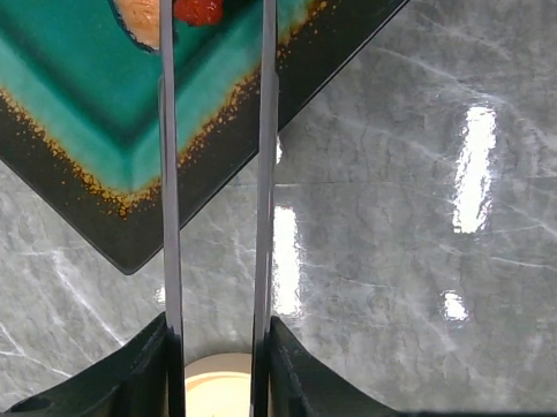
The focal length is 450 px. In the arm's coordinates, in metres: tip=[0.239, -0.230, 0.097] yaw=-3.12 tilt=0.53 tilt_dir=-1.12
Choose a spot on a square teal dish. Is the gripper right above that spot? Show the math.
Square teal dish: at (38, 70)
Where the gripper would land: (272, 238)
Offset right in the image ≈ -0.108 m
Offset up in the image ≈ 0.077 m
Image right, in the arm's axes = (cos(yaw), sin(yaw)) = (cos(-3.12), sin(-3.12)) = (-1.000, -0.022)
Image up, in the arm's axes = (-sin(yaw), cos(yaw)) = (0.022, -1.000)
Move = offset right × image right + offset up × image up = -0.108 × (-1.000, -0.022) + 0.077 × (0.022, -1.000) = (0.110, -0.075) m
New position = tip + move = (0.239, -0.230) + (0.110, -0.075) = (0.349, -0.305) m
Distance to move = √(0.110² + (-0.075)²) = 0.133 m
Lined up (within 0.02 m)? 0.133 ≥ 0.02, so no
